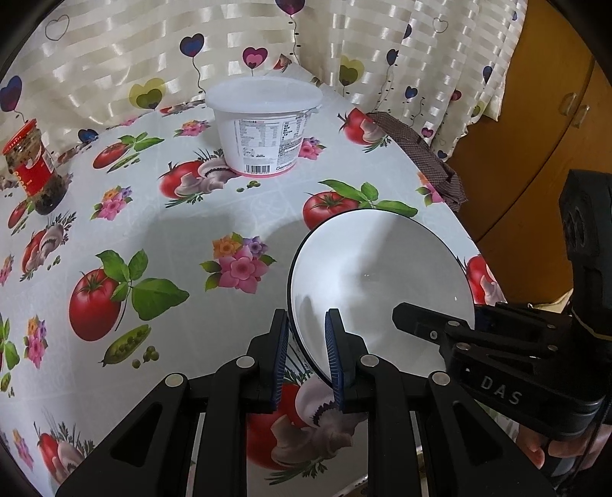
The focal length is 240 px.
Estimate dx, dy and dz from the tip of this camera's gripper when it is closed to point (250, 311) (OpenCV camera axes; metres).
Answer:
(-0.039, 0.005, 0.033)

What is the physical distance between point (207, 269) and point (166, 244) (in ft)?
0.161

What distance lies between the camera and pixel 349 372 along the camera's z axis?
0.073m

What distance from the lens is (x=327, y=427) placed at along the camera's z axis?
0.416 feet

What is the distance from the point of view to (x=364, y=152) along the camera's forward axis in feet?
0.913

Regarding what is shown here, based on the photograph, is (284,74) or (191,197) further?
(284,74)

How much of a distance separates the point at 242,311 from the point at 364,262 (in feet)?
0.307

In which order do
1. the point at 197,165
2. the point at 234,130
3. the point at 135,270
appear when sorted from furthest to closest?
the point at 197,165
the point at 234,130
the point at 135,270

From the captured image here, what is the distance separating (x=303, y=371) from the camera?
0.146 m

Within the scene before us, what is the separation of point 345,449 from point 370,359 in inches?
4.06

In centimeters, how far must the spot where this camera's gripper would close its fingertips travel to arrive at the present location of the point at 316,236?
4.7

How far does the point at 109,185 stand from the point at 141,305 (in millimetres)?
182

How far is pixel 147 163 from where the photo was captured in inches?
9.28

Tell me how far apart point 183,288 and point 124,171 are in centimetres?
20.4

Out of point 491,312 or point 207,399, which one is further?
point 491,312

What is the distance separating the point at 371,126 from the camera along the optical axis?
277mm

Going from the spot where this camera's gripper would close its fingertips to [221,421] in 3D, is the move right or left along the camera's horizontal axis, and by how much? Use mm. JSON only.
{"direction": "left", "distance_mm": 22}

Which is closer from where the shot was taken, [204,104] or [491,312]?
[491,312]

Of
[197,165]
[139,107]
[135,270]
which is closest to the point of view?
[135,270]

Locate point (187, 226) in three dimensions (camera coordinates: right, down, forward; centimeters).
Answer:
(-10.7, -2.8, 19.5)

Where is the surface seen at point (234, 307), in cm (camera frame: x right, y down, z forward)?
(-5.1, 3.7, 16.3)

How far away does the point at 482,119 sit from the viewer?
0.529 m

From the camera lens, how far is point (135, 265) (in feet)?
0.544

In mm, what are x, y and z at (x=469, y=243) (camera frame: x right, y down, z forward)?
(191, -15, 223)

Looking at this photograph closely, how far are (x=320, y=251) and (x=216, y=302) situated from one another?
0.086m

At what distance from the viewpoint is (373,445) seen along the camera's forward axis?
4.5 centimetres

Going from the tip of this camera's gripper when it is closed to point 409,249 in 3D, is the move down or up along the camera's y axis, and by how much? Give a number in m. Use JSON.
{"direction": "up", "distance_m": 0.040}
